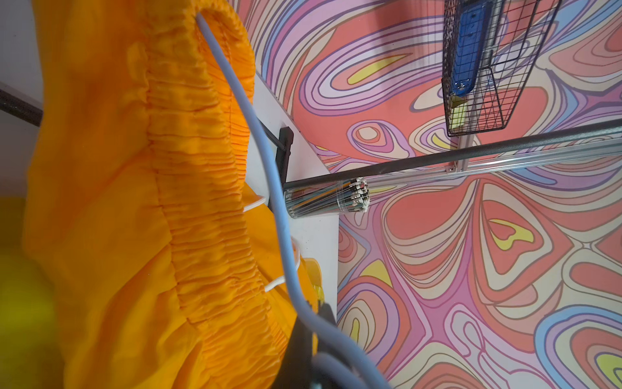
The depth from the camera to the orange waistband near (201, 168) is 0.111 m.
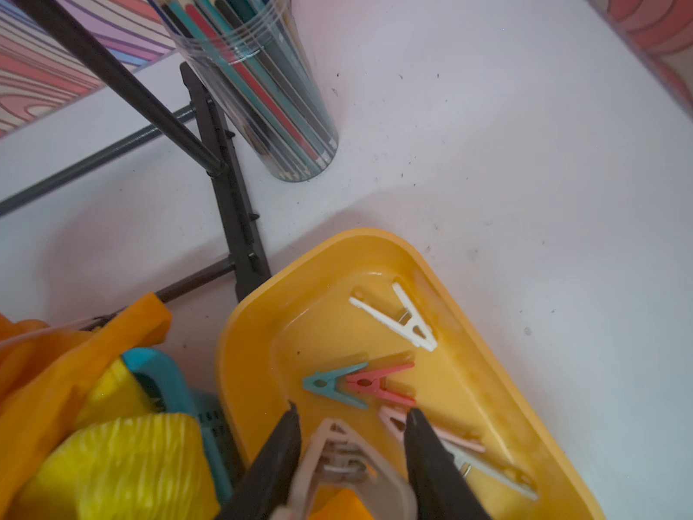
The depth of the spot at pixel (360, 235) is 0.216 m.
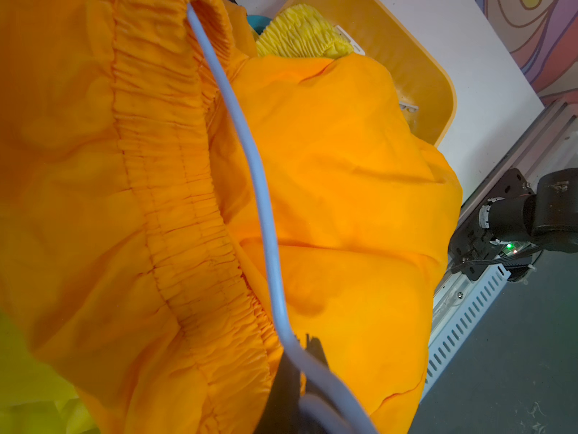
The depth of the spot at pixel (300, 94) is 0.151 m.
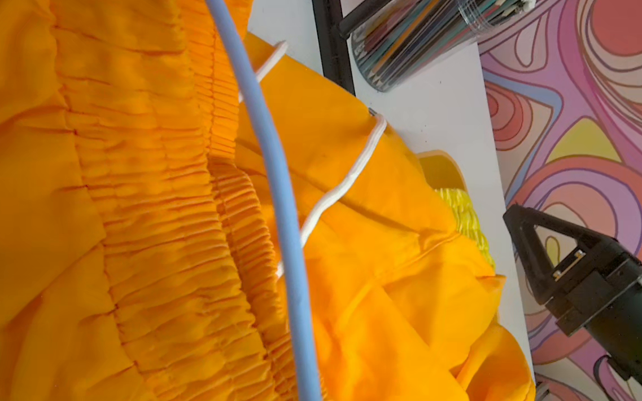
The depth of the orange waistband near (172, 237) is 0.114 m.
